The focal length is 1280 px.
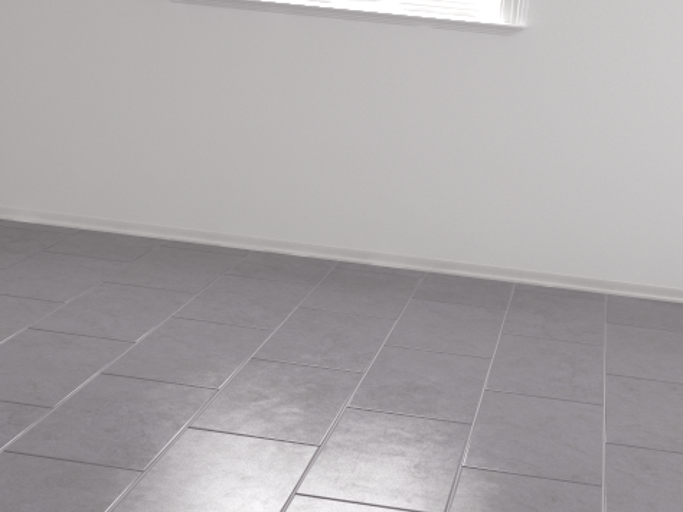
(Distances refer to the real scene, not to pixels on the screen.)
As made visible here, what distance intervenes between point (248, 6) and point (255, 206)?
0.68m

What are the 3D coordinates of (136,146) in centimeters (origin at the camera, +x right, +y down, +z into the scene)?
(-71, -38, 447)

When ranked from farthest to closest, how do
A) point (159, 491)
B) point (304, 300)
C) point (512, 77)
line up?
1. point (512, 77)
2. point (304, 300)
3. point (159, 491)

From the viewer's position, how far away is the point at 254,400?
10.0 ft

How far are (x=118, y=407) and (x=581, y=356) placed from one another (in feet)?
4.30

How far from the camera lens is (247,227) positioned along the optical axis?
445 cm

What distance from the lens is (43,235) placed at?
174 inches

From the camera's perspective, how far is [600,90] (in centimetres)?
409

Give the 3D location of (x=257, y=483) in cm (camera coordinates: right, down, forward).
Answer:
(-17, 45, 260)

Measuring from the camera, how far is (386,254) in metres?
4.36

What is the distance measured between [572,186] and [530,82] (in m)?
0.37

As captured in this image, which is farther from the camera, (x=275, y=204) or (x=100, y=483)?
(x=275, y=204)

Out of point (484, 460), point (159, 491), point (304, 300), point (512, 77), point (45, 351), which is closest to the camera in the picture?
point (159, 491)

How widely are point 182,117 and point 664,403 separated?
6.55ft

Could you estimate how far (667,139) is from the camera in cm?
409

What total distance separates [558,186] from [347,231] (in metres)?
0.73

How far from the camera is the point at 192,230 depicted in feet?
14.7

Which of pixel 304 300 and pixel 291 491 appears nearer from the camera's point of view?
pixel 291 491

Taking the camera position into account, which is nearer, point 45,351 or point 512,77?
point 45,351

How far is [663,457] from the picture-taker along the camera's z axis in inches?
113

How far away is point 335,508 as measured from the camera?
99.0 inches

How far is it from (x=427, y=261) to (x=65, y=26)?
1.48 m

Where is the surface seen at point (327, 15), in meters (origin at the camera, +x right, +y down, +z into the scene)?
(-0.05, -0.80, 4.22)
